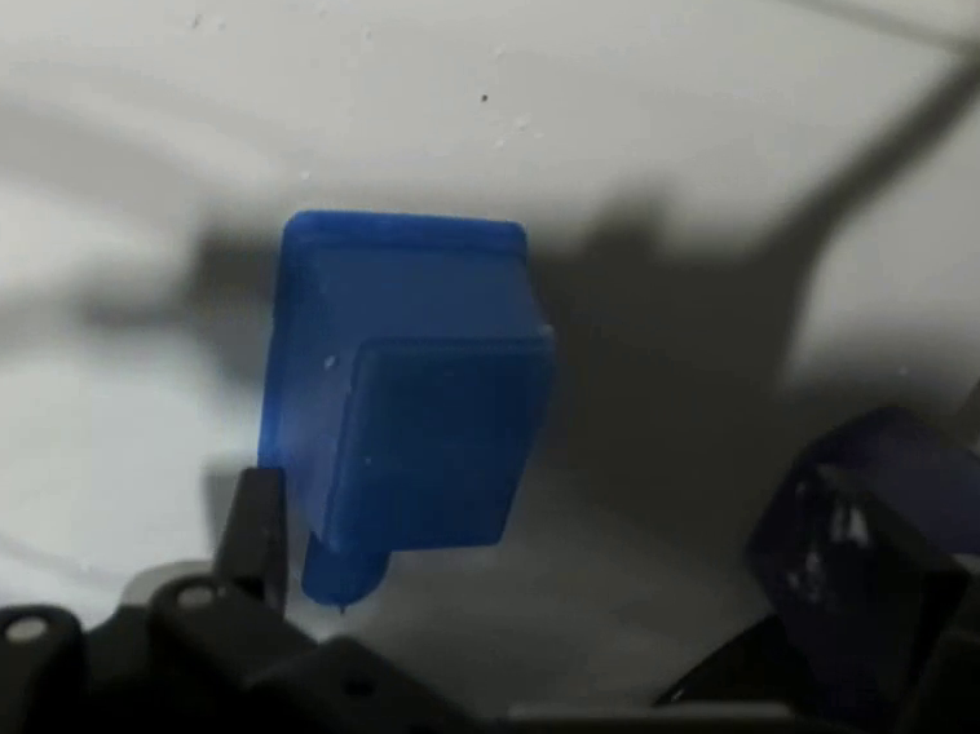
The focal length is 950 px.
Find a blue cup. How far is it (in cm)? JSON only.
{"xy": [422, 410], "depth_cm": 19.0}
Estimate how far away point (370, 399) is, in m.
0.185
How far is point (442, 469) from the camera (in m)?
0.199
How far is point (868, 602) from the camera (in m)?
0.137
